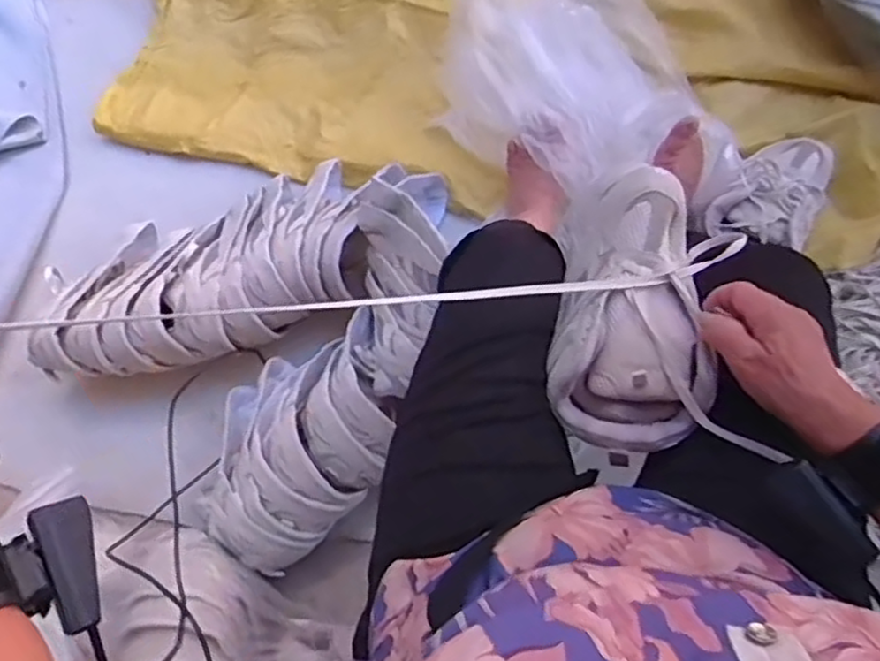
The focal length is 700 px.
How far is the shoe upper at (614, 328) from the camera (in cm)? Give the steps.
Edges: (632, 167), (632, 451)
Actual size ≈ 23.9 cm
Size in the image = 451 - 167 = 284 px
Distance = focal length * actual size / size in the image = 700 * 23.9 / 284 = 58.9 cm
